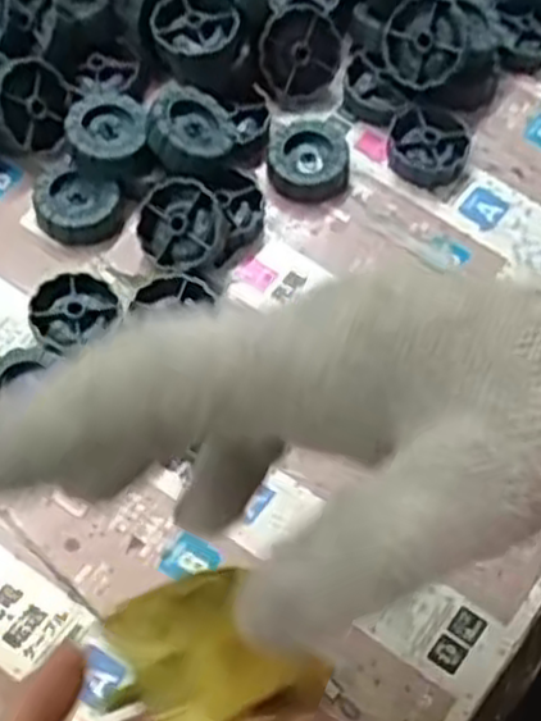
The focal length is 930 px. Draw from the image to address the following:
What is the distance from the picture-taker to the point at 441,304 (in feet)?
0.769

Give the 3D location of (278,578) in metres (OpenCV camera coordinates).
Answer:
(0.002, 0.051, 0.212)

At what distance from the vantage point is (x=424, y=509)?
206 mm

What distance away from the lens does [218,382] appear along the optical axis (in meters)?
0.222

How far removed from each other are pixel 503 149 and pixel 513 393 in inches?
11.62

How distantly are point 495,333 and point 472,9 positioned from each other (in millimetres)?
314

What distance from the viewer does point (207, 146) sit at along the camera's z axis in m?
0.453

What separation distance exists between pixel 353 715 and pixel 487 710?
0.182ft

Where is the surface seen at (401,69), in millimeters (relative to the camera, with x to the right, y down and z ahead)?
(64, -134, 484)

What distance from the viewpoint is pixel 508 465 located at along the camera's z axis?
0.677 feet

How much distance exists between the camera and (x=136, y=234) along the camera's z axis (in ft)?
1.455

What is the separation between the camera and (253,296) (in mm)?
445

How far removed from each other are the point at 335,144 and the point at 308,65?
44mm

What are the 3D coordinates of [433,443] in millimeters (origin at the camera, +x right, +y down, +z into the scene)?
(38, 20, 215)

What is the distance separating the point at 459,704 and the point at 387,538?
0.171 meters

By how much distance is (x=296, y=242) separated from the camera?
18.01 inches

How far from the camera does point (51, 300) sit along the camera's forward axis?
0.427 metres
